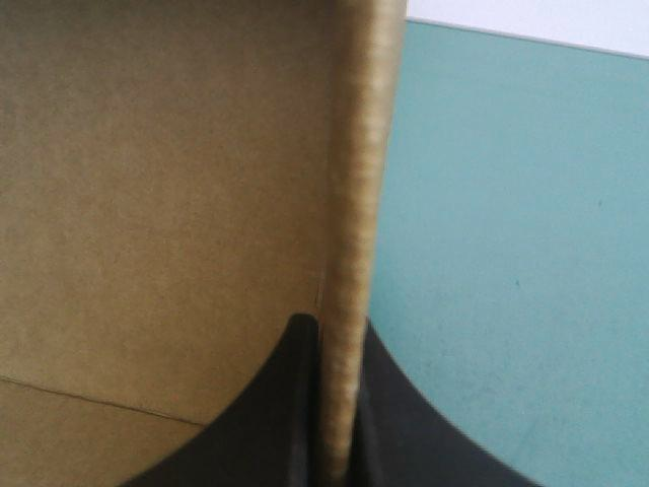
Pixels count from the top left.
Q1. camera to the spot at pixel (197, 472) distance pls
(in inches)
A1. About 2.4 inches.

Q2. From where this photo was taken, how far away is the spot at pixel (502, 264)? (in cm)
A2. About 34.5 centimeters.

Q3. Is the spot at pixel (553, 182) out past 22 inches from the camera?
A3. No.

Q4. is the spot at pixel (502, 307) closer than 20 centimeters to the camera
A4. No.

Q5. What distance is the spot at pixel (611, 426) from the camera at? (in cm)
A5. About 30.5 centimeters.

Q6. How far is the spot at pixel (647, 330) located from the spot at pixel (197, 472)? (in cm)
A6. About 34.6 centimeters.

